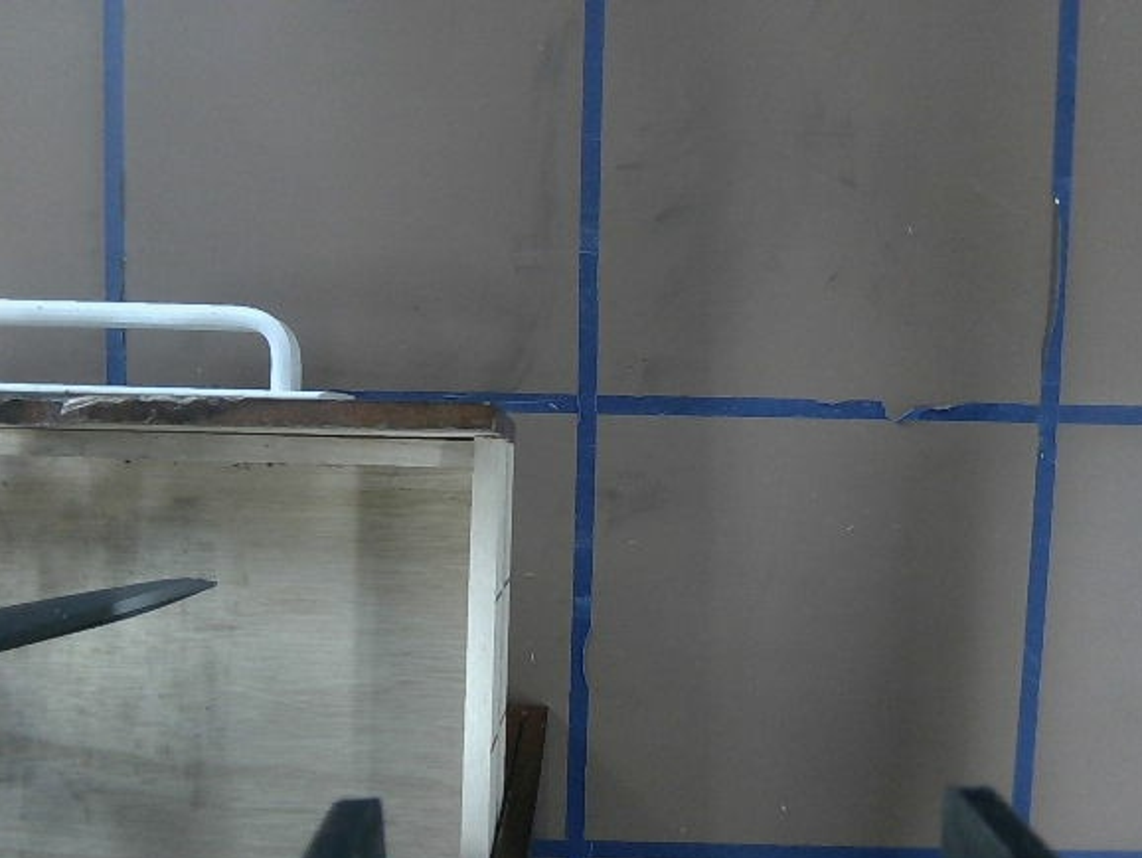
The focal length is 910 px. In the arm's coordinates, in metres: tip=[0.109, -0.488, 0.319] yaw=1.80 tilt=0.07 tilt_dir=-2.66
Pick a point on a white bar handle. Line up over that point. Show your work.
White bar handle: at (81, 315)
Where the gripper would land: (625, 568)
Gap right in the picture ≈ -0.188 m
Gap up in the picture ≈ 0.113 m
Picture right, in the arm's axes = (cos(yaw), sin(yaw)) = (cos(1.80), sin(1.80)) = (-0.227, 0.974)
Picture up, in the arm's axes = (-sin(yaw), cos(yaw)) = (-0.974, -0.227)
Move = gap right * picture right + gap up * picture up = -0.188 * (-0.227, 0.974) + 0.113 * (-0.974, -0.227) = (-0.067, -0.209) m
Goal = tip + move = (0.109, -0.488) + (-0.067, -0.209) = (0.042, -0.697) m
Distance to move = sqrt((-0.067)^2 + (-0.209)^2) = 0.219 m
Lined up before the move (within 0.02 m)? 0.219 >= 0.02, so no
